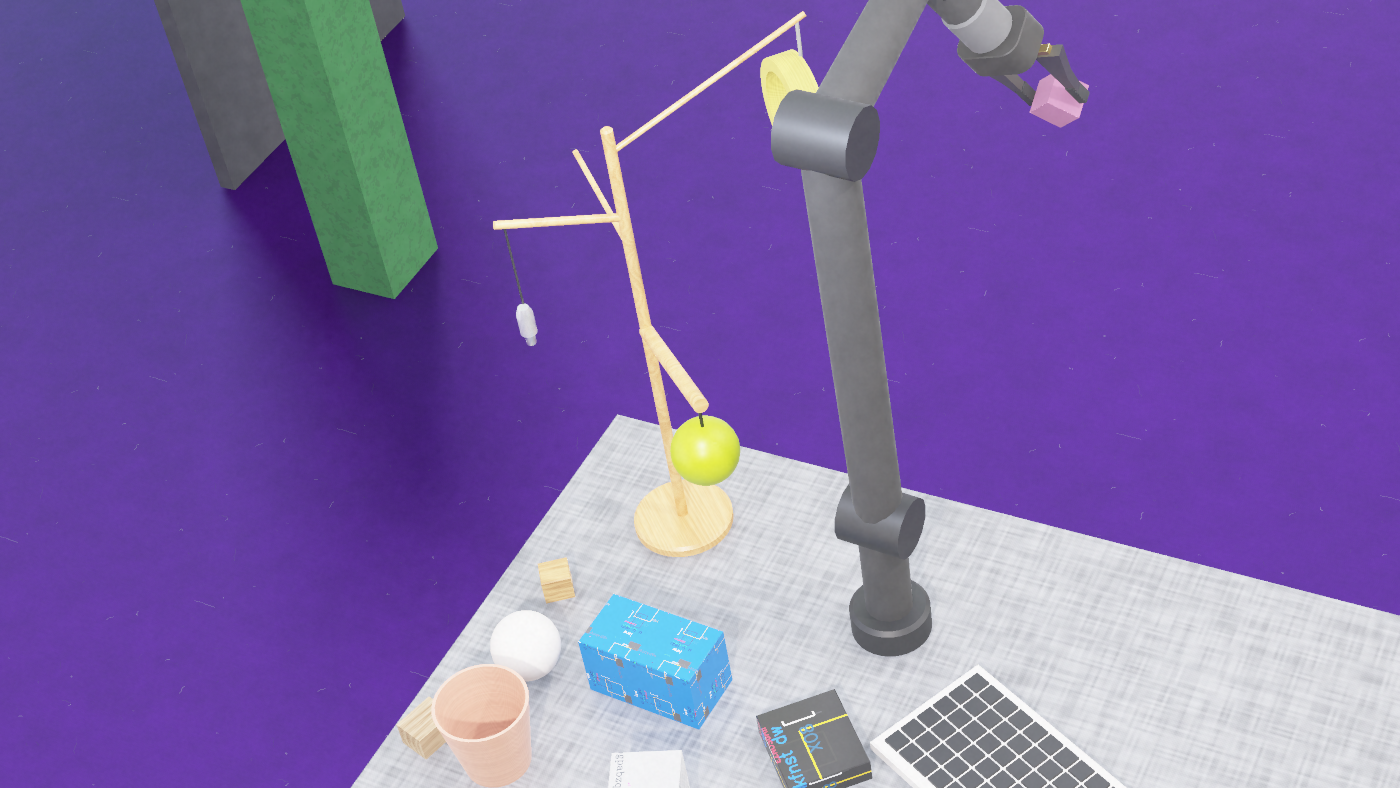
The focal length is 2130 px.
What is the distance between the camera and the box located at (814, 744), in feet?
That's 6.2 feet.

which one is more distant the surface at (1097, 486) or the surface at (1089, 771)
The surface at (1097, 486) lies farther out.

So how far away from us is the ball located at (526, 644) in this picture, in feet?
Roughly 6.5 feet.

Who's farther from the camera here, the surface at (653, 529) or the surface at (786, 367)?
The more distant is the surface at (786, 367).

